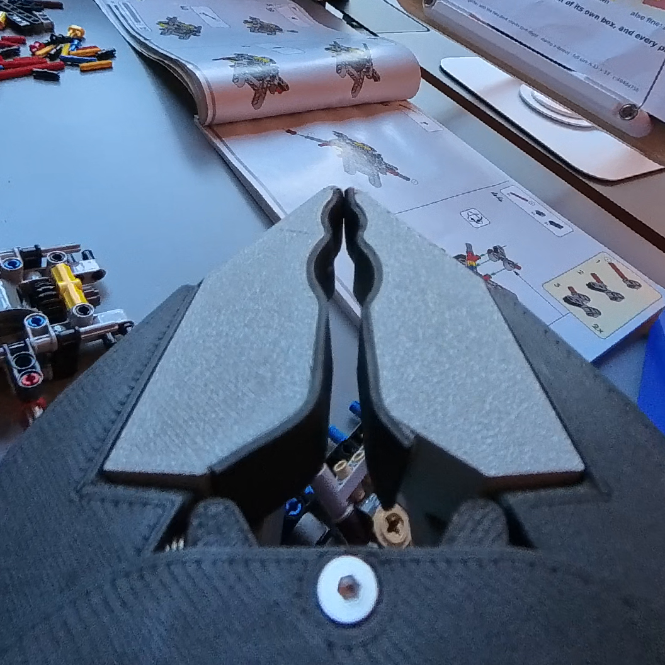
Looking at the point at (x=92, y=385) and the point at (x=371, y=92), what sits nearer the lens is the point at (x=92, y=385).
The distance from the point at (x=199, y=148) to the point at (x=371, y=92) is 0.15 meters.
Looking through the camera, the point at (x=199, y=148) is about 0.31 meters away.
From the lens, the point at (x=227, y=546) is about 0.06 meters away.
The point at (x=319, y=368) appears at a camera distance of 0.08 meters.
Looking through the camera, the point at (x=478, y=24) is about 0.36 meters away.
